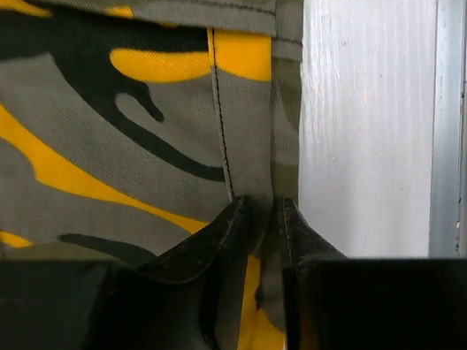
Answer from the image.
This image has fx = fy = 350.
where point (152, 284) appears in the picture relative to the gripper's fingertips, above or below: below
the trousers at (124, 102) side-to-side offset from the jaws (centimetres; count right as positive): -5.2
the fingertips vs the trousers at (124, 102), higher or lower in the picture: lower
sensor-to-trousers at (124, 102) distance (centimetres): 12.9
